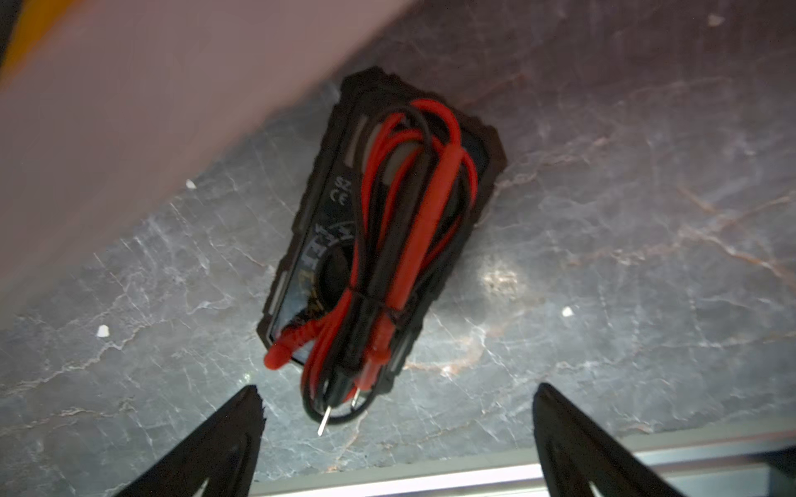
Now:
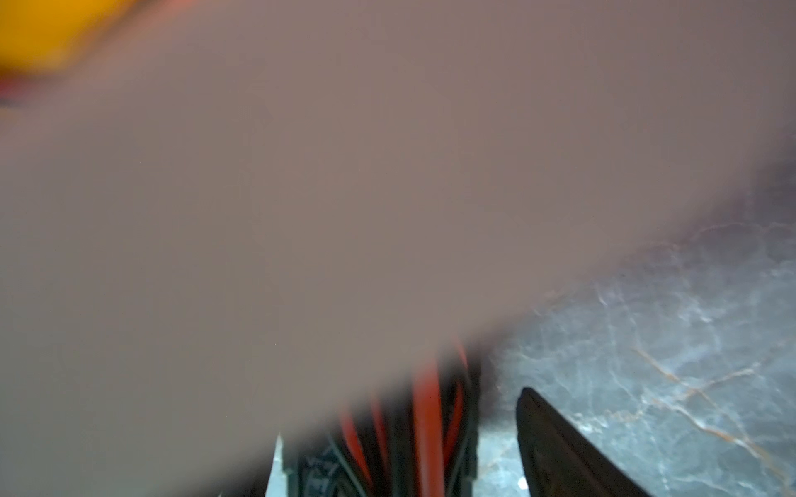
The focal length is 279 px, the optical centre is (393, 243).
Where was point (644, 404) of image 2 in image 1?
[680, 238]
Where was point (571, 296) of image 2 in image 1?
[617, 143]
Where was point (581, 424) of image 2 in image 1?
[621, 260]
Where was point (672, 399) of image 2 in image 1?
[706, 232]
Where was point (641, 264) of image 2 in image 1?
[688, 105]
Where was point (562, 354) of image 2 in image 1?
[607, 199]
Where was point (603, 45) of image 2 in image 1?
out of view
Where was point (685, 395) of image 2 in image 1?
[718, 227]
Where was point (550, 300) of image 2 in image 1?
[598, 148]
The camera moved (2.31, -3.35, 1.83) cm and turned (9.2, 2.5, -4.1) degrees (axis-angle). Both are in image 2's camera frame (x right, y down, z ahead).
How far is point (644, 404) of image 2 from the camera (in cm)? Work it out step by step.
Match in image 1: (680, 238)
Lens distortion: small, but non-square pixels can throw off triangulation
Estimated depth ≈ 11.4 cm
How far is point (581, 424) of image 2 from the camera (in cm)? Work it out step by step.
Match in image 1: (621, 260)
Lens distortion: small, but non-square pixels can throw off triangulation
Estimated depth ≈ 11.5 cm
